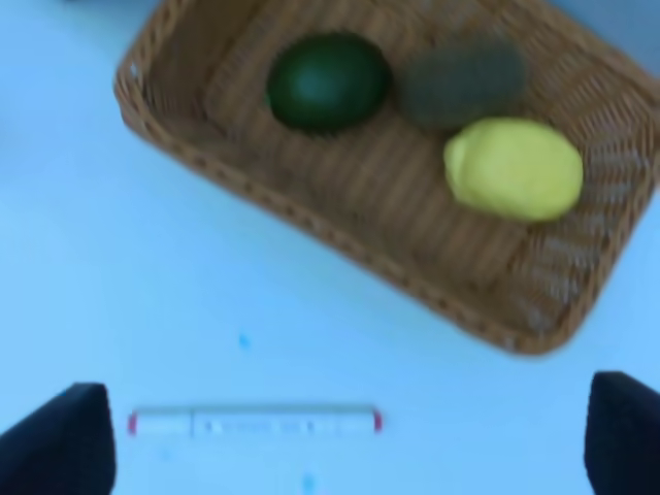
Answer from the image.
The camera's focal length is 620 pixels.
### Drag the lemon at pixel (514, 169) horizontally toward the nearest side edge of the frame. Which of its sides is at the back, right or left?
left

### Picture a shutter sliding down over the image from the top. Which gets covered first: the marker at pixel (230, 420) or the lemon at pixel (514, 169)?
the lemon

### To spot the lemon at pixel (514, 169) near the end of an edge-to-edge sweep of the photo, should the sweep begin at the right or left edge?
left

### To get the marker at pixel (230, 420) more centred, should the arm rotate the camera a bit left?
yes

